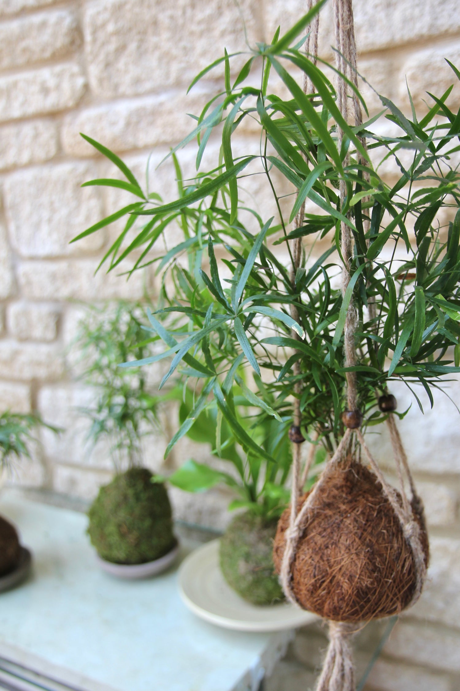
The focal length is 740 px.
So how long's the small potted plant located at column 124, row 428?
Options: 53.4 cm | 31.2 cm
31.2 cm
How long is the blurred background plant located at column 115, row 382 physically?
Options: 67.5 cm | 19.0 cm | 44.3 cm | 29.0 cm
19.0 cm
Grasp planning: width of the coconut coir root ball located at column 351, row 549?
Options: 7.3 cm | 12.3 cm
12.3 cm
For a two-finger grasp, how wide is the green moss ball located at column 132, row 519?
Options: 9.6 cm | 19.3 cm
9.6 cm
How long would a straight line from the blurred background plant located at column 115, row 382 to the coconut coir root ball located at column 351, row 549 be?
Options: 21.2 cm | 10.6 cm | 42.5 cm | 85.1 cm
42.5 cm
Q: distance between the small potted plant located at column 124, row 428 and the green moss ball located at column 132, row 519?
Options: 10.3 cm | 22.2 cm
10.3 cm
